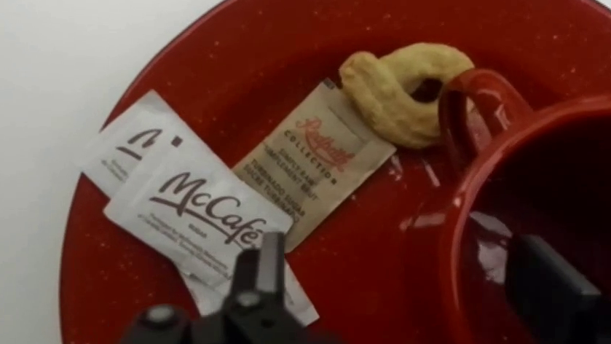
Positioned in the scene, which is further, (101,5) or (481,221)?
(101,5)

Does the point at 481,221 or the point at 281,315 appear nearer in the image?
the point at 281,315

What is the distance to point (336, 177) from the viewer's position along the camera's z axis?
0.222 m

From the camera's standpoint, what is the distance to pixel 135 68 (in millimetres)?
235

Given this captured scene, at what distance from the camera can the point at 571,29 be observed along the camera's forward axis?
21.4cm

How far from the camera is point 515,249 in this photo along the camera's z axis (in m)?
0.162

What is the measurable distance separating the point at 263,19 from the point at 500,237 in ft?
0.430

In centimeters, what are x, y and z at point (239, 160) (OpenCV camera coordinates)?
(-2.8, -0.5, 22.7)

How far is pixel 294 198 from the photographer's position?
22.2 cm

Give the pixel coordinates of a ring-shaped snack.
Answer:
(405, 95)

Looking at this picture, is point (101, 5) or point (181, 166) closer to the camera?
point (181, 166)

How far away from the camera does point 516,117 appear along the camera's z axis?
16.7cm

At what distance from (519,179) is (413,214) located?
44 millimetres

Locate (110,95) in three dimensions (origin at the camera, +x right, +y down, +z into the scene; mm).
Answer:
(-85, -33, 234)

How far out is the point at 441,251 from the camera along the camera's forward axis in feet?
0.466

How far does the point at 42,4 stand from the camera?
0.795 feet

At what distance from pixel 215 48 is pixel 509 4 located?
0.118m

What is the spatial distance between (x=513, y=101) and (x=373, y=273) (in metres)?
0.088
